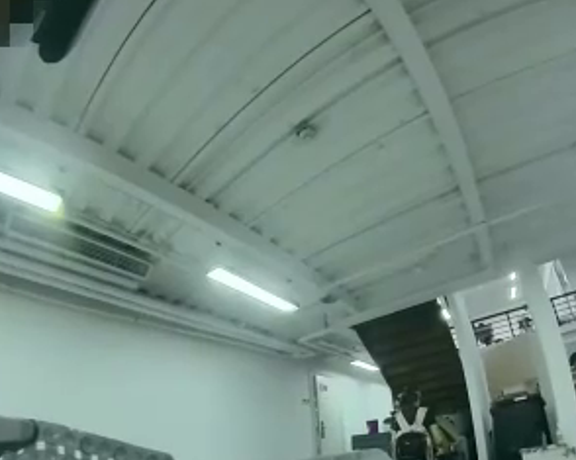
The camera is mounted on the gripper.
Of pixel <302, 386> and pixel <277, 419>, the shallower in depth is pixel <277, 419>.
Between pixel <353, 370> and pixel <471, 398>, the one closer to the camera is pixel <471, 398>.
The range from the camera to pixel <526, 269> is 2.80 metres.
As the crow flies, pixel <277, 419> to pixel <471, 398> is 2.72 metres.
